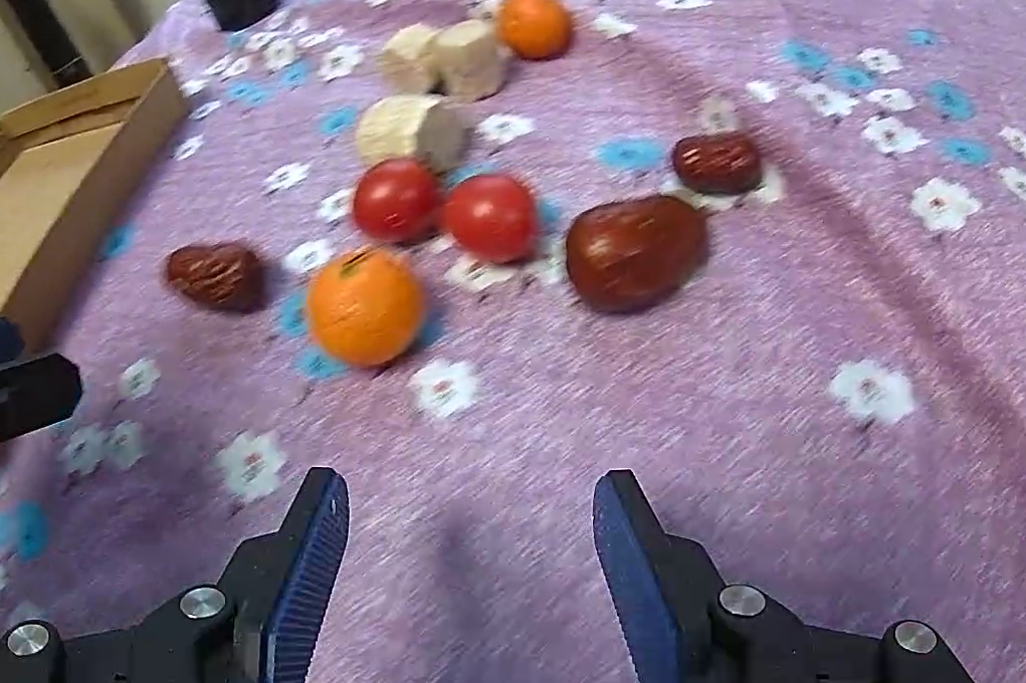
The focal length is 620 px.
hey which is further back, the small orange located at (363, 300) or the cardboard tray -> cardboard tray
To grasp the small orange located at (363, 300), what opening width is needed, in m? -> 0.04
